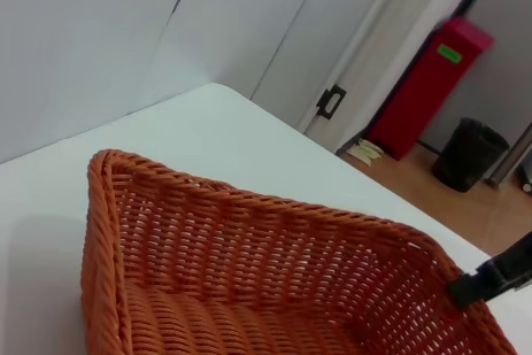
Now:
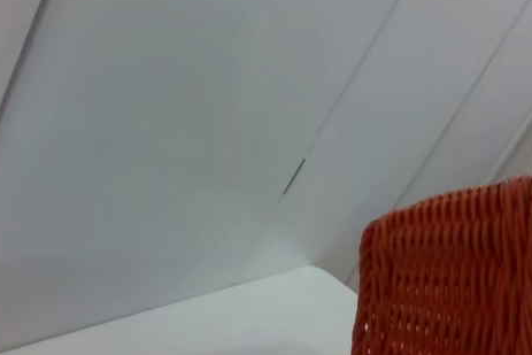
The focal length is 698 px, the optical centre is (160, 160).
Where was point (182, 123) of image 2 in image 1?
out of view
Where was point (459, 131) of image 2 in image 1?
out of view
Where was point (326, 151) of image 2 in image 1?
out of view
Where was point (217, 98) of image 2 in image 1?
out of view
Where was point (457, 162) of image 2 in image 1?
out of view
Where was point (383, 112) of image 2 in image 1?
out of view
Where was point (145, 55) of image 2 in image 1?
out of view
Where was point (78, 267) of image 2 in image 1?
out of view
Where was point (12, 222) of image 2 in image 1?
out of view
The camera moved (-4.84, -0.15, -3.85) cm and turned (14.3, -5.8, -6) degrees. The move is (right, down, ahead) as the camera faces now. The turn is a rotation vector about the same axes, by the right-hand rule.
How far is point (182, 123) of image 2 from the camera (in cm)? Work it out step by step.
Same point in image 1: out of view, so can't triangulate
Depth ≈ 50.4 cm
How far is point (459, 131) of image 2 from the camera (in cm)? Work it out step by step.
Same point in image 1: out of view, so can't triangulate
Depth ≈ 116.6 cm
